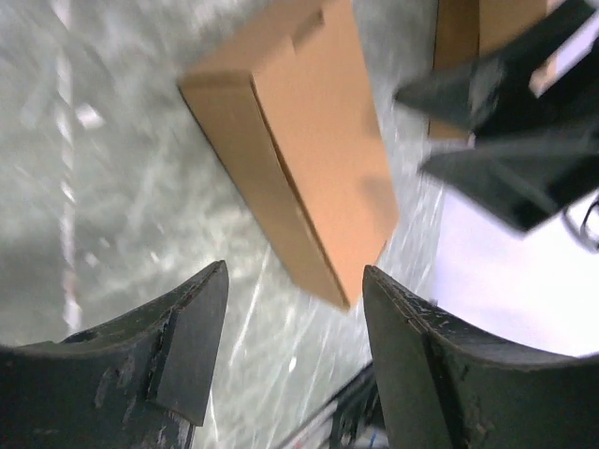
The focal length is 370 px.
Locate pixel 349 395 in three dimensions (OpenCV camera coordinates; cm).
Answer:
(6.0, 19.6, 42.6)

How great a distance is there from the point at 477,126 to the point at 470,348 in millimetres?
237

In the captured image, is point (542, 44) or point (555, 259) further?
point (555, 259)

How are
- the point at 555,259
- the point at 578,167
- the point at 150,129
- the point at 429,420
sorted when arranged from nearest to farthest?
the point at 429,420 → the point at 150,129 → the point at 578,167 → the point at 555,259

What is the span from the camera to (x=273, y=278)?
270 millimetres

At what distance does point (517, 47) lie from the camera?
226 mm

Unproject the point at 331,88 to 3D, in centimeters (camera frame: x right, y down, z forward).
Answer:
(1.8, -7.3, 19.4)

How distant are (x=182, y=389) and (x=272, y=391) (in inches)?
8.68

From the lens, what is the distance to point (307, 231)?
0.210 meters

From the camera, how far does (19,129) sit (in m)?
0.130

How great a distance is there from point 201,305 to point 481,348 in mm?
78

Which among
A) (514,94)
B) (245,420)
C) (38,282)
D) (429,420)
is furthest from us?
(245,420)

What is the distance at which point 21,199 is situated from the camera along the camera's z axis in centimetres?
13.4

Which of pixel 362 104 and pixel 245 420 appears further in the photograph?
pixel 245 420

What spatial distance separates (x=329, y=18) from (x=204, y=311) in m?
0.153

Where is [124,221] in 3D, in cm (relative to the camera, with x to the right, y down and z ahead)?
(-8.0, -0.3, 16.9)

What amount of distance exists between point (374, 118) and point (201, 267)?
0.145 m

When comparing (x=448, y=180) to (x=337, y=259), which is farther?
(x=337, y=259)

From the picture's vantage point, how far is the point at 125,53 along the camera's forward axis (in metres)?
0.155

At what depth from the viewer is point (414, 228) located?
0.520 m

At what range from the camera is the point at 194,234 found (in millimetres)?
202

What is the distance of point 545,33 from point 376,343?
222 millimetres

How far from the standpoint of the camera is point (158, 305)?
101 mm
